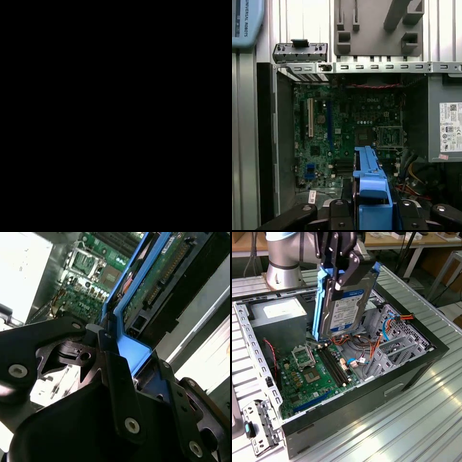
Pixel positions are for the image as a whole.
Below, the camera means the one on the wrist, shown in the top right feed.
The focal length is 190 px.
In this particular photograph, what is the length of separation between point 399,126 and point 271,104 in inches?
10.59

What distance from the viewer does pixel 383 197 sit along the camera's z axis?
11.4 centimetres

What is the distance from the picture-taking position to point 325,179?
0.43m

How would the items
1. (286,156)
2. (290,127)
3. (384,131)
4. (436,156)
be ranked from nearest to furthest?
(436,156)
(286,156)
(290,127)
(384,131)

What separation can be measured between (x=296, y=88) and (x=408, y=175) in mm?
327

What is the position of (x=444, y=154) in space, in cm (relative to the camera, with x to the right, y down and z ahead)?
(15.3, 6.3, 28.8)

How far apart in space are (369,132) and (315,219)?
1.106 ft

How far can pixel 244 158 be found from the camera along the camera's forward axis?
1.506 ft

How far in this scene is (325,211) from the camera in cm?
10.8

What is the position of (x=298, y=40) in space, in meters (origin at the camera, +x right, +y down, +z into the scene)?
(-0.078, -0.122, 0.311)

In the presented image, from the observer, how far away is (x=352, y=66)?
0.28 meters

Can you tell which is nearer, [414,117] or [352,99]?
[414,117]

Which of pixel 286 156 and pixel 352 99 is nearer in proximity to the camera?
pixel 286 156

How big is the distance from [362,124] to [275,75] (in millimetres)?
218

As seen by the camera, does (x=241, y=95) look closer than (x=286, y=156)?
No

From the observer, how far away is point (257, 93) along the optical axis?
0.918 ft

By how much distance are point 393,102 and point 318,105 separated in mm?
169

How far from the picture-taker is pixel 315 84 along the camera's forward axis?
0.43m

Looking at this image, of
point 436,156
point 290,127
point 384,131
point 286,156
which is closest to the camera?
point 436,156

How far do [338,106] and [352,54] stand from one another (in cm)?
12.7

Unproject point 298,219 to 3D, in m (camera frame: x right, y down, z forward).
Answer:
(-0.024, 0.052, 0.094)

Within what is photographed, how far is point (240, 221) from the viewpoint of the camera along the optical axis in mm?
460

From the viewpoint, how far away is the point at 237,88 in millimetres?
456
